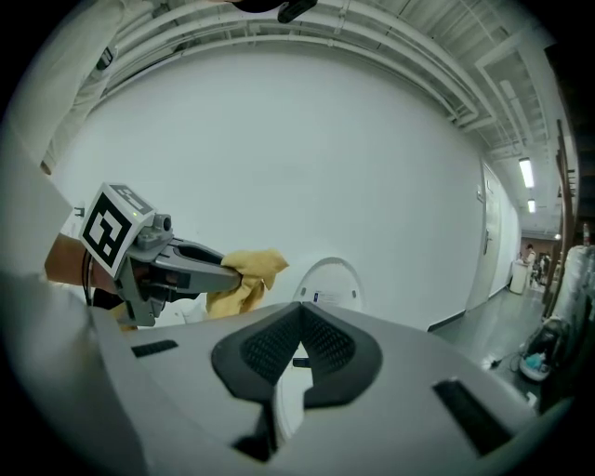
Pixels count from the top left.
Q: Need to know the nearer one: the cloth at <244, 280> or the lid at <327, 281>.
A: the cloth
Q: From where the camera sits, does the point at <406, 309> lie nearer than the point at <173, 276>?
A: no
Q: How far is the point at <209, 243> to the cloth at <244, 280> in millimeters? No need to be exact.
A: 623 millimetres
